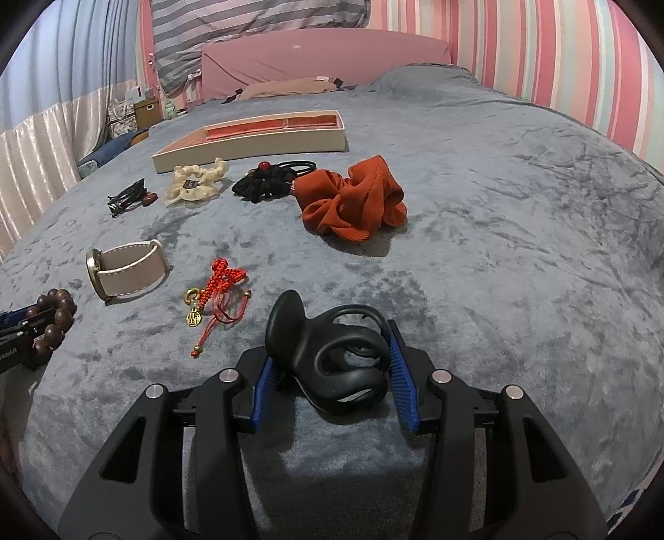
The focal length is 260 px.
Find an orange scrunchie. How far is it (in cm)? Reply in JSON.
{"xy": [351, 209], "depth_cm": 16.7}
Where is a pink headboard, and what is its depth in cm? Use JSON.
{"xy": [353, 55], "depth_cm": 143.3}
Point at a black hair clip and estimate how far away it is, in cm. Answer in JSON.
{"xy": [135, 194], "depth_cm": 26.6}
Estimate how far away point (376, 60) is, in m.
1.448
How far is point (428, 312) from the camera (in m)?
0.141
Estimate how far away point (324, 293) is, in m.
0.153
